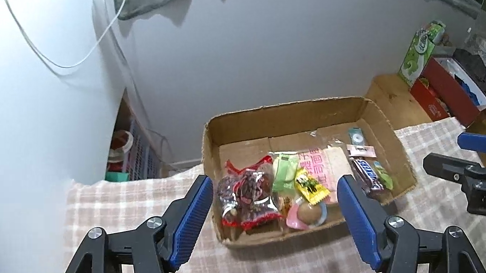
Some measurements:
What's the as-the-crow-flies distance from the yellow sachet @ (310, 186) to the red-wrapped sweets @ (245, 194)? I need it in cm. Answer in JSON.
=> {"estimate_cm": 7.4}
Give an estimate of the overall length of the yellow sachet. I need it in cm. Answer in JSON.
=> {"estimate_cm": 4.4}
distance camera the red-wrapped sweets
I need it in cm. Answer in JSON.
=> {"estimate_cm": 23.3}
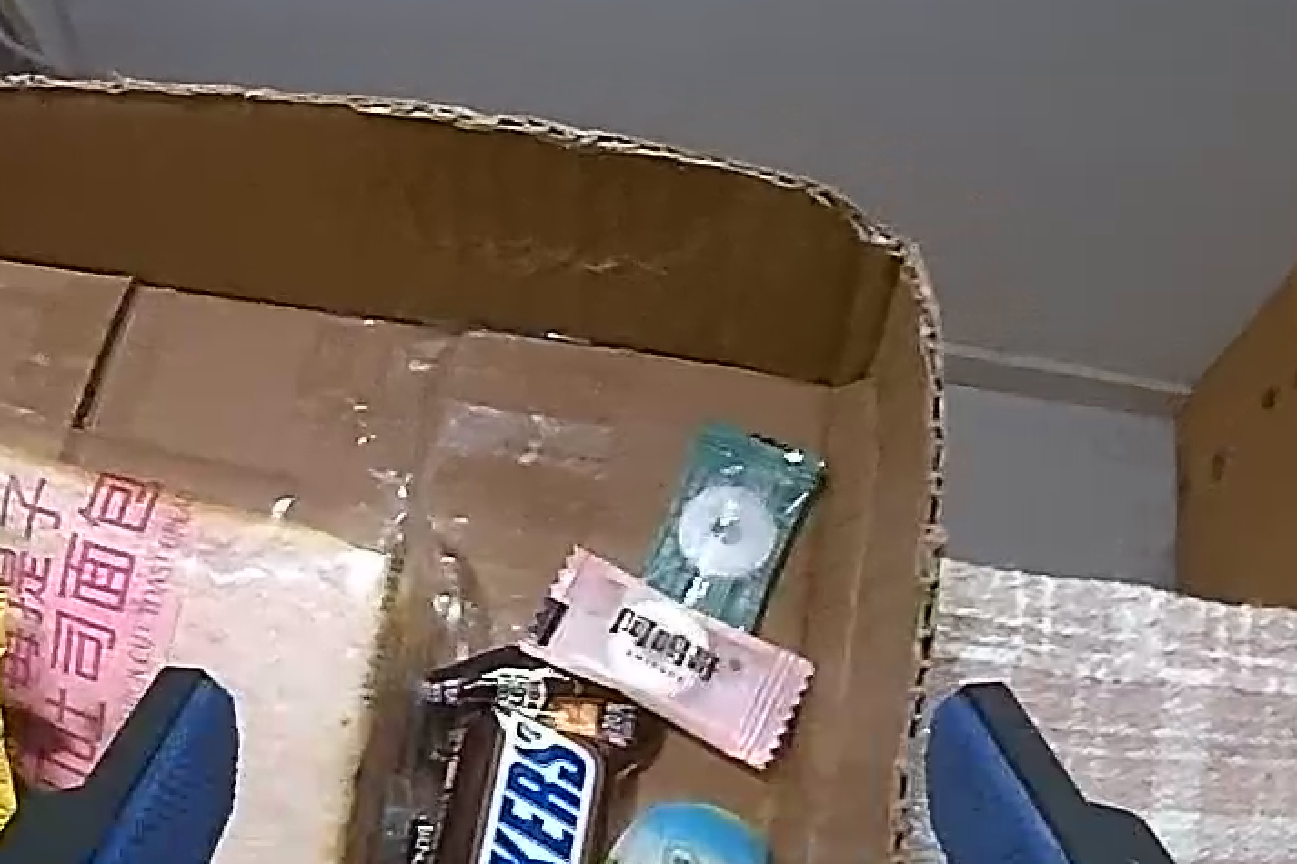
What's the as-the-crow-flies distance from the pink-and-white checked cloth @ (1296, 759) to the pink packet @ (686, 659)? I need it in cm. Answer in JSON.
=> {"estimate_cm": 13.6}
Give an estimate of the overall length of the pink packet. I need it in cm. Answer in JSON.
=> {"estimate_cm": 4.9}
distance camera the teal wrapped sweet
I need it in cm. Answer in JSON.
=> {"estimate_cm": 21.1}
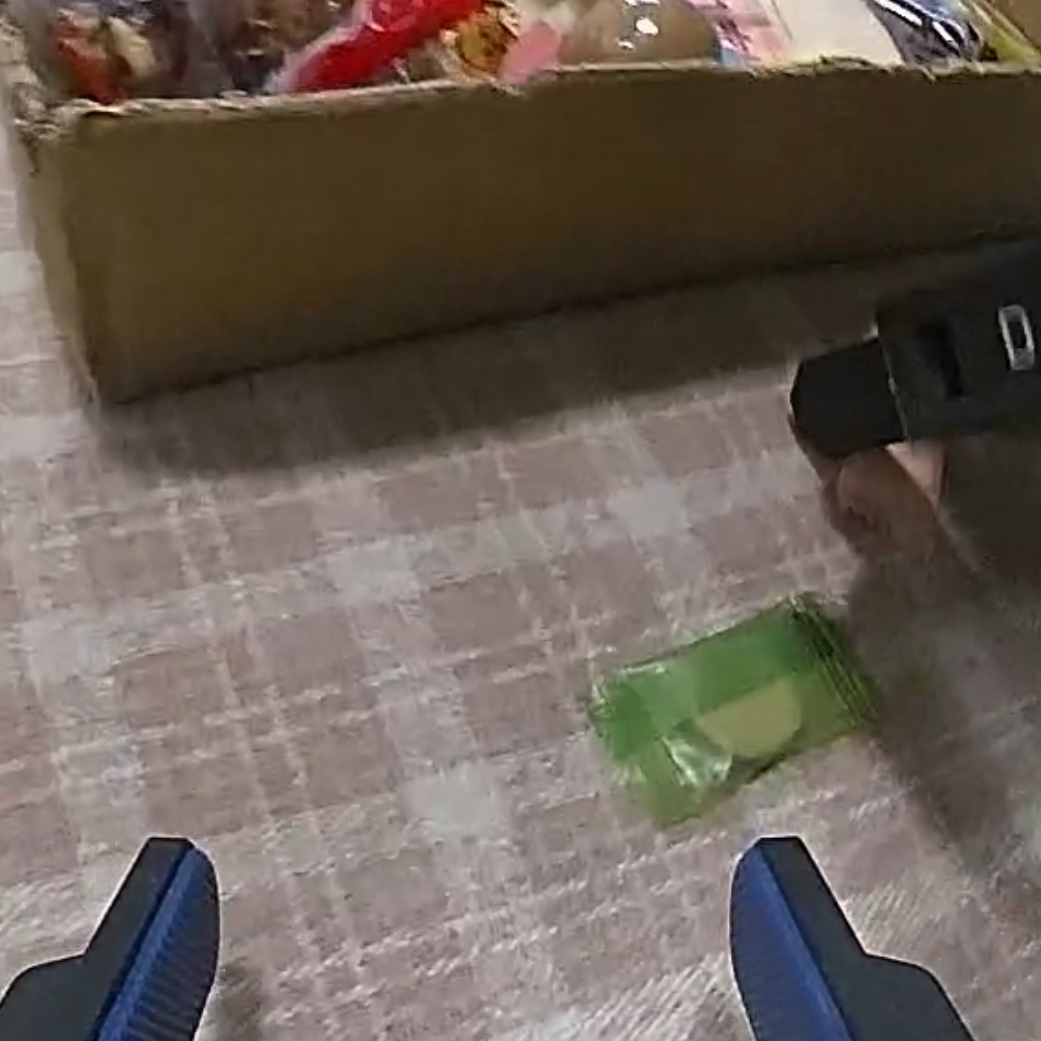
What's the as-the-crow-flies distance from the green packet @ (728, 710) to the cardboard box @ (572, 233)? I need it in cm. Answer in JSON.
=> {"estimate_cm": 8.2}
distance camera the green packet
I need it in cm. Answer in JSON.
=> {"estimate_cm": 17.2}
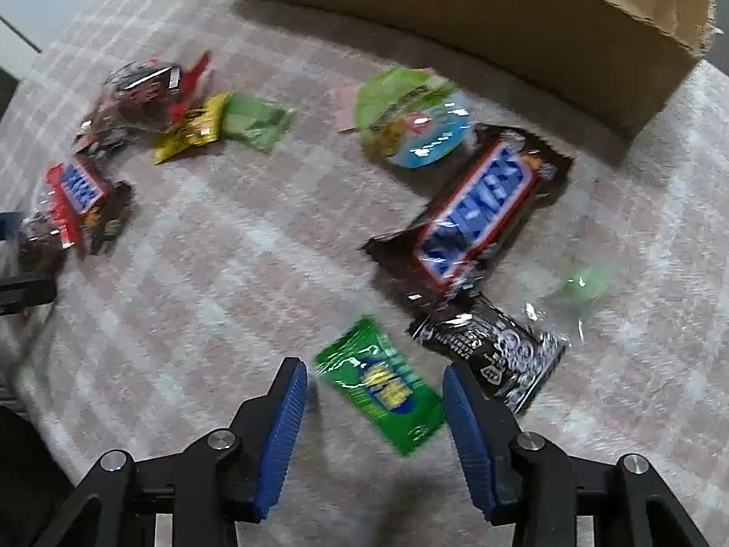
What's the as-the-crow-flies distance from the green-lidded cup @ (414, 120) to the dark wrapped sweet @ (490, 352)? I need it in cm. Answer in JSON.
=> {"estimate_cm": 8.5}
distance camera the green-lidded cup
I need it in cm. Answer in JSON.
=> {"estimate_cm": 12.6}
